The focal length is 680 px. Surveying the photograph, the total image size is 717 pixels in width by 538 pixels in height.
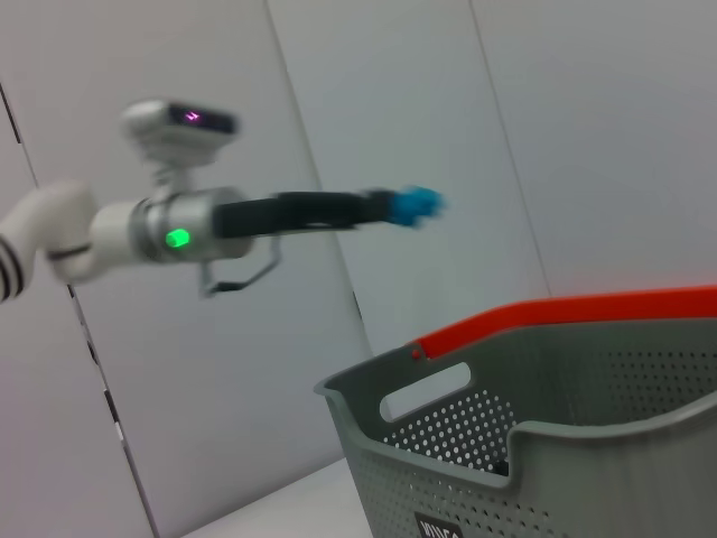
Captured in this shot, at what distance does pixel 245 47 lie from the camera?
1010 mm

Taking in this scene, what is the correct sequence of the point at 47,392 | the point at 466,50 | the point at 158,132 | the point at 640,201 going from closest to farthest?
the point at 158,132, the point at 640,201, the point at 466,50, the point at 47,392

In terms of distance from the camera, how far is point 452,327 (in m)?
0.692

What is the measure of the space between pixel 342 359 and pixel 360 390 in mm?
407

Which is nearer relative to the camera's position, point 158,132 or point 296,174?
point 158,132

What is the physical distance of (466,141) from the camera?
2.522ft

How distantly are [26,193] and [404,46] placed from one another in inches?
20.29

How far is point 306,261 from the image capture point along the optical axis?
101.9 cm

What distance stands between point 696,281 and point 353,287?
555 millimetres

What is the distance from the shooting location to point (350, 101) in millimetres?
929

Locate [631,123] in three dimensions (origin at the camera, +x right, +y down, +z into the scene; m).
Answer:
(0.231, -0.129, 0.594)

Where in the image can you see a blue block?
(420, 205)

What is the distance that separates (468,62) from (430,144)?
0.115 m

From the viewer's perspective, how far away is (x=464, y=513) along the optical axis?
0.424 m

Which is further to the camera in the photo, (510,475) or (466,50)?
(466,50)

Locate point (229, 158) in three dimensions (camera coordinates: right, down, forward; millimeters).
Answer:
(-197, -165, 985)

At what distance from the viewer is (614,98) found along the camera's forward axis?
60.0 cm

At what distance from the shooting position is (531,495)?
36.5 centimetres
